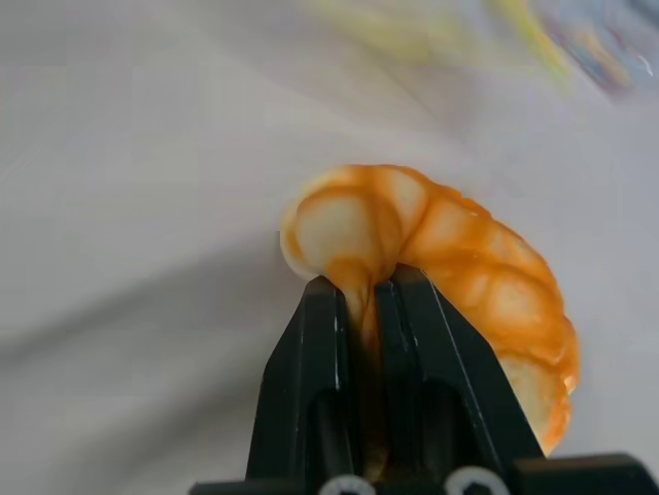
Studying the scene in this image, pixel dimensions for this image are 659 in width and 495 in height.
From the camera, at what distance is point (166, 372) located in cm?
10.4

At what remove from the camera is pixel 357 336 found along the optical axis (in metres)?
0.08

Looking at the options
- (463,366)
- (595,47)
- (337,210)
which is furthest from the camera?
(595,47)

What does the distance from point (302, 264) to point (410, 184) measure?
1.40 inches

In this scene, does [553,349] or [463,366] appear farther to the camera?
[553,349]

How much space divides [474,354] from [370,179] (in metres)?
0.05

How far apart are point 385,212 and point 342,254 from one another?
16 millimetres

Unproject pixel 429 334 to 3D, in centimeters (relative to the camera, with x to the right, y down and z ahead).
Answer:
(1.7, 1.4, 6.7)

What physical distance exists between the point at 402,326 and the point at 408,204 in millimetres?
41

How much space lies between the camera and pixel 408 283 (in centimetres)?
8.2

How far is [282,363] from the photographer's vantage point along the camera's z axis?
6.6cm

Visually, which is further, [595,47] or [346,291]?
[595,47]

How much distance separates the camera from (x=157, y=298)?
11.2 cm

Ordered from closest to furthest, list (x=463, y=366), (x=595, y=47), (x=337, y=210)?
(x=463, y=366), (x=337, y=210), (x=595, y=47)

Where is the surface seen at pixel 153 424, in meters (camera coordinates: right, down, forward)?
(-0.041, 0.043, 0.098)

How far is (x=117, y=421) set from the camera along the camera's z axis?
0.10 metres

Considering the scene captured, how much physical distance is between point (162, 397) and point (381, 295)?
0.206 feet

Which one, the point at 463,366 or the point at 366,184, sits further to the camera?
the point at 366,184

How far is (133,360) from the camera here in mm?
103

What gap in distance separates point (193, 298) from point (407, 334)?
2.68 inches

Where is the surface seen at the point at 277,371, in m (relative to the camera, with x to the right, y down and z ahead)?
(-0.007, 0.020, 0.065)

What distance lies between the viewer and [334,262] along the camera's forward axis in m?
0.09

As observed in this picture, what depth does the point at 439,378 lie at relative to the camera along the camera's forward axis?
0.06m
